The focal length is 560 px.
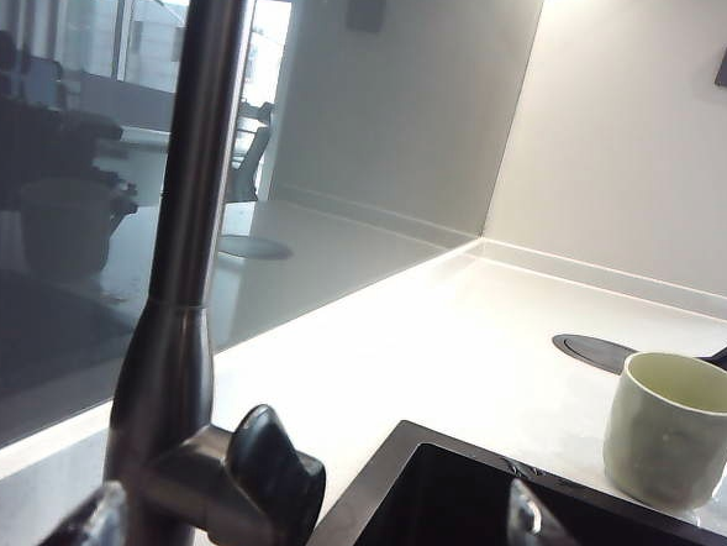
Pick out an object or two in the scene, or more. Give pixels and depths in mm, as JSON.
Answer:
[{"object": "lever", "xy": [264, 483], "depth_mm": 173}, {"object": "round dark disc", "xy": [598, 348], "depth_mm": 795}, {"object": "mug", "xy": [672, 429], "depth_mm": 408}]

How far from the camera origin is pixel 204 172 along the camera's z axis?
217 mm

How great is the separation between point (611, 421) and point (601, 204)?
91.0cm

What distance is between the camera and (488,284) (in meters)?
1.106

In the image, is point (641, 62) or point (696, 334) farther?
point (641, 62)

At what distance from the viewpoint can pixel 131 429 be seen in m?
0.229

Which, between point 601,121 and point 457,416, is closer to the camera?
point 457,416

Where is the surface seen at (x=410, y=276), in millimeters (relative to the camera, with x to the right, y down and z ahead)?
(69, 5, 819)

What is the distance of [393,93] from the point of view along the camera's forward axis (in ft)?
2.033

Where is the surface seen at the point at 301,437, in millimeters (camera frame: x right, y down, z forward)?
(-45, 121, 410)

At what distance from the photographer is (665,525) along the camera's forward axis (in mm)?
392

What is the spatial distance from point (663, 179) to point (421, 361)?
0.874 meters

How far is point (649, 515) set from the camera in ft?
1.316

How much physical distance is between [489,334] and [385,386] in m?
0.283

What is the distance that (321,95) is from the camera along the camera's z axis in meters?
0.479

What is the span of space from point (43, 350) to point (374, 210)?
1.426ft

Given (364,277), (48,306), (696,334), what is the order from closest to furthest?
(48,306) → (364,277) → (696,334)

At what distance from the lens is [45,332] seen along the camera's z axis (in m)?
0.277
